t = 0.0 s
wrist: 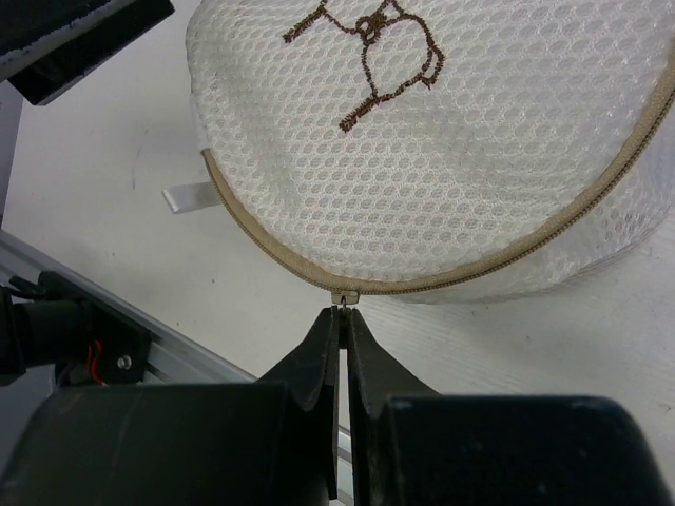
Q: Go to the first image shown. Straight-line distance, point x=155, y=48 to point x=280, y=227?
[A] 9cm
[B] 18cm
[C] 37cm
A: C
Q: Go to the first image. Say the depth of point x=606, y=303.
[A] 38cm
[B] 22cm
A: B
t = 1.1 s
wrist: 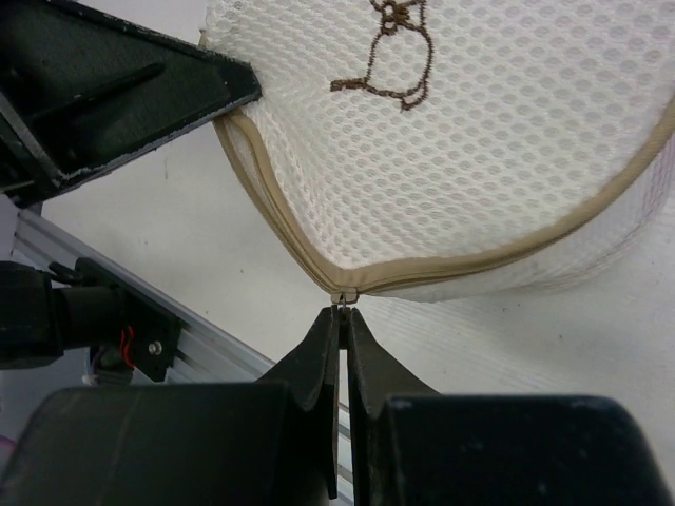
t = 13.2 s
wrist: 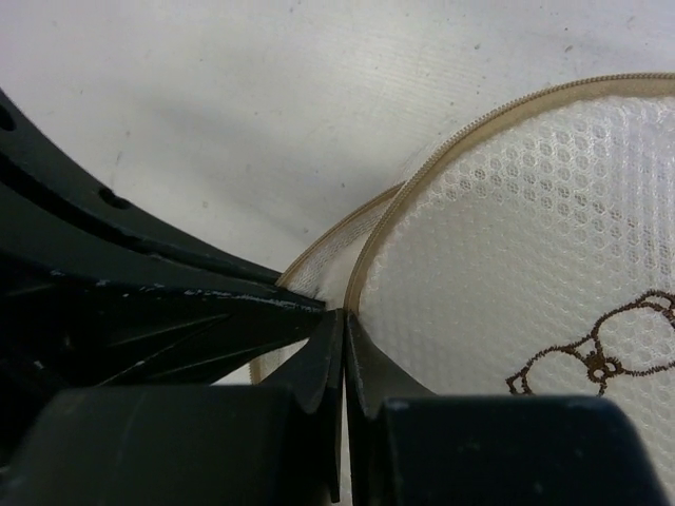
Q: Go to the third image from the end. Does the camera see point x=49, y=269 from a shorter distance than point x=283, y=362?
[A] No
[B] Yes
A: A
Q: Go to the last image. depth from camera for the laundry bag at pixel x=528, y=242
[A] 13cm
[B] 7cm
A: A
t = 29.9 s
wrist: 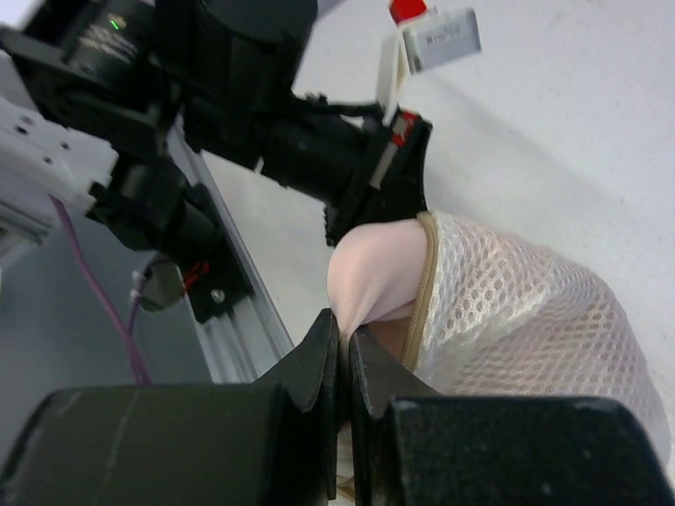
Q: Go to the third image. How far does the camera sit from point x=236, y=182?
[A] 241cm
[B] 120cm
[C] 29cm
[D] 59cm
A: C
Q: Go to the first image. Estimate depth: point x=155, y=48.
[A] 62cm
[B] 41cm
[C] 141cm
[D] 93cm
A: B
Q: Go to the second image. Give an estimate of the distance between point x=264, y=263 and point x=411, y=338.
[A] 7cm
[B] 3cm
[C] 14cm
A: C
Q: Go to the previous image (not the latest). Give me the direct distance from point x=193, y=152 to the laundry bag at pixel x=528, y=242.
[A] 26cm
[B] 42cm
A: A
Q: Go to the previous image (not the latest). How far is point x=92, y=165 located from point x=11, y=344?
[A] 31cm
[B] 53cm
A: A
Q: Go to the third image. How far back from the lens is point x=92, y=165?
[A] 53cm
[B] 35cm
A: B
